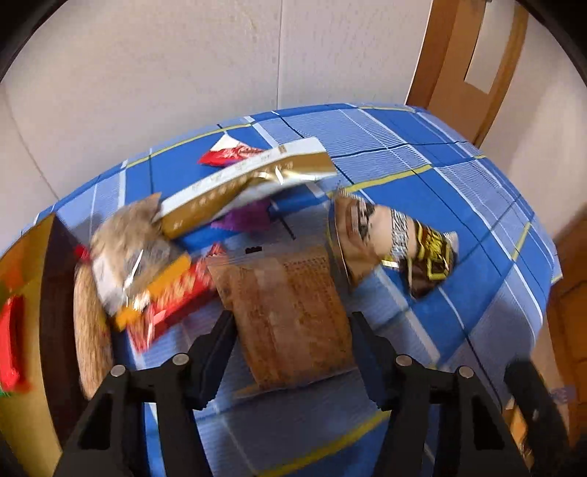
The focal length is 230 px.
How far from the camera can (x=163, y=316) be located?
0.11 meters

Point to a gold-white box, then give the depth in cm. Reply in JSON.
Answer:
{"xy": [242, 187], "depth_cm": 13.1}

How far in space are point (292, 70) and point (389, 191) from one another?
0.819ft

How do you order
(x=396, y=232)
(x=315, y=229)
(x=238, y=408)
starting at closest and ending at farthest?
(x=238, y=408), (x=396, y=232), (x=315, y=229)

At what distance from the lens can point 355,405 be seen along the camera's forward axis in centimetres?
10.4

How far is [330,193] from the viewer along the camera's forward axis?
18.5 cm

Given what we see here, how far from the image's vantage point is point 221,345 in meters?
0.09

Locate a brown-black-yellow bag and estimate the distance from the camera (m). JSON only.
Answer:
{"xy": [389, 242], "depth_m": 0.125}

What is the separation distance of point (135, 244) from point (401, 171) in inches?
9.88

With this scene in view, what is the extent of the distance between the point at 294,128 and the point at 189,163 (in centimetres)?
12.8

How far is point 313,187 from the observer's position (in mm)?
187

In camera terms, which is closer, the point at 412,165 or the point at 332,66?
the point at 412,165

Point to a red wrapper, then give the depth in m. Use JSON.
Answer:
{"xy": [229, 156], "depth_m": 0.183}

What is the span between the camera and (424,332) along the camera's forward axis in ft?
0.42

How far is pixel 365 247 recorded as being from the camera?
127mm

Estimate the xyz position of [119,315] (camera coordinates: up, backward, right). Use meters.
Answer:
(-0.037, -0.103, -0.105)

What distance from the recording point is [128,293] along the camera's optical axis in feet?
0.34

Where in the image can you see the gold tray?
(22,264)

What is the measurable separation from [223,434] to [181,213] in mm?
139

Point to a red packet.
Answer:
(9,345)

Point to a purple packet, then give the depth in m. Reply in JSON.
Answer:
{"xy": [244, 218], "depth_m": 0.155}

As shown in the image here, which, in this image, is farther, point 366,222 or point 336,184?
point 336,184

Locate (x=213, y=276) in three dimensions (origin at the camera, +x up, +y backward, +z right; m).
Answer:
(-0.011, -0.111, -0.041)
